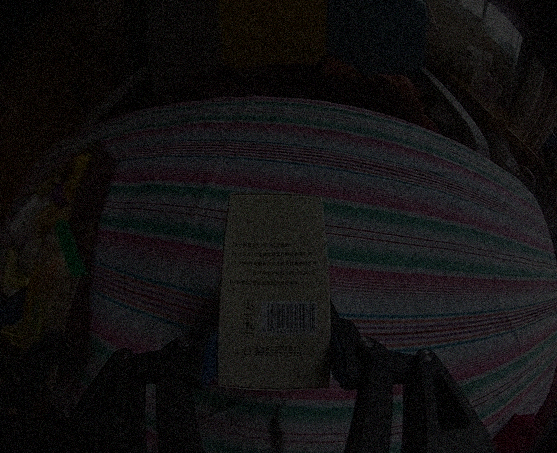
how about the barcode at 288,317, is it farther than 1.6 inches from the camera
yes
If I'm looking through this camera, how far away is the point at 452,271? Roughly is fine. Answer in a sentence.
Seen from the camera, the point at 452,271 lies at a depth of 6 inches.
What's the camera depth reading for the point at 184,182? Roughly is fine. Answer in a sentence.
From where the picture was taken, the point at 184,182 is about 8 inches away.
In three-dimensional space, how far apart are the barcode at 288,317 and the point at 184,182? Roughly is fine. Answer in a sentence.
The distance of the barcode at 288,317 from the point at 184,182 is about 7 inches.
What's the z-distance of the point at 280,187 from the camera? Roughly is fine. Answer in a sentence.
Measured from the camera, the point at 280,187 is 8 inches away.
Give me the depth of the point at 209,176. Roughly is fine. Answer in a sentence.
From where the picture was taken, the point at 209,176 is about 8 inches away.
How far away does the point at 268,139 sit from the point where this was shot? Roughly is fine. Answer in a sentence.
The camera is separated from the point at 268,139 by 9 inches.
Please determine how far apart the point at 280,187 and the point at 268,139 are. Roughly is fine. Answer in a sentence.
The point at 280,187 and the point at 268,139 are 3 inches apart.
